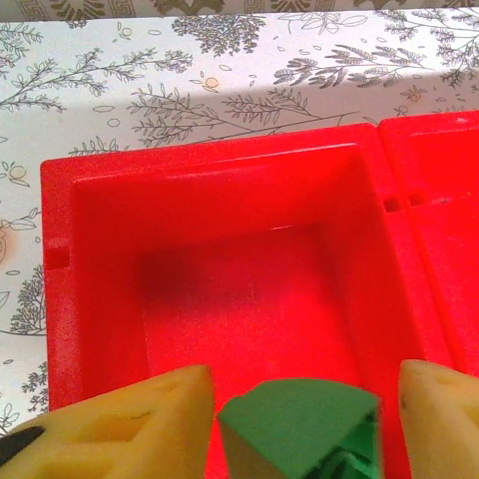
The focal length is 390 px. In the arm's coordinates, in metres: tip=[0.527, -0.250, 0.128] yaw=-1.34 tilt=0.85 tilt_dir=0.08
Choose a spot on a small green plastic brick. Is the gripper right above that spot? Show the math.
Small green plastic brick: at (300, 429)
Going straight down, the gripper lands at: (306, 382)
Error right in the picture ≈ -0.003 m
Error up in the picture ≈ -0.010 m
Picture right, in the arm's axes = (cos(yaw), sin(yaw)) = (cos(-1.34), sin(-1.34)) = (0.229, -0.973)
Picture up, in the arm's axes = (-sin(yaw), cos(yaw)) = (0.973, 0.229)
Move = error right · picture right + error up · picture up = -0.003 · (0.229, -0.973) + (-0.010) · (0.973, 0.229) = (-0.010, 0.001) m
Goal = tip + move = (0.527, -0.250) + (-0.010, 0.001) = (0.517, -0.249) m
Distance to move = √((-0.010)² + 0.001²) = 0.010 m
Lined up (within 0.02 m)? 0.010 < 0.02, so yes
